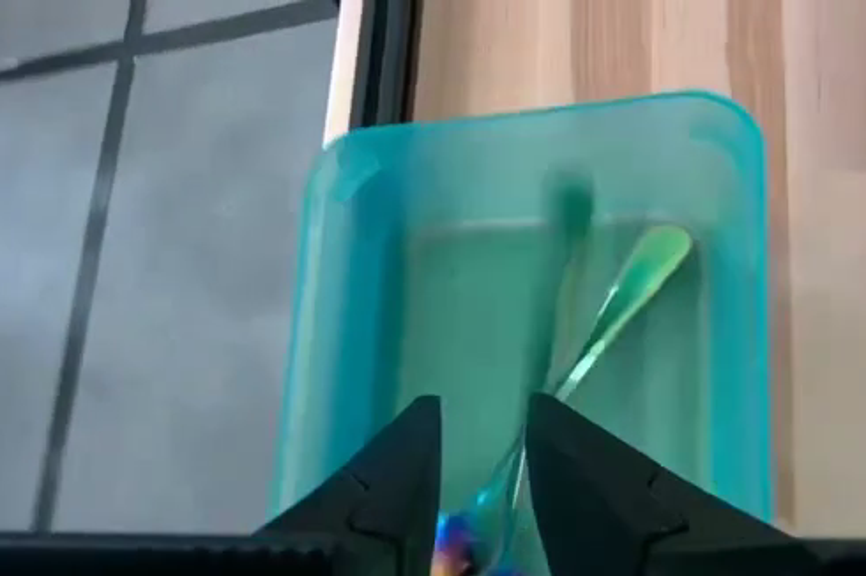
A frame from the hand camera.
If I tell someone standing where the camera is to look left of the handle at pixel (621, 303) to find the iridescent spoon at pixel (478, 529), is that correct advice? yes
Imagine a barrier running down the left edge of the frame. Which would be nearer to it sideways, the handle at pixel (621, 303) or the iridescent spoon at pixel (478, 529)? the iridescent spoon
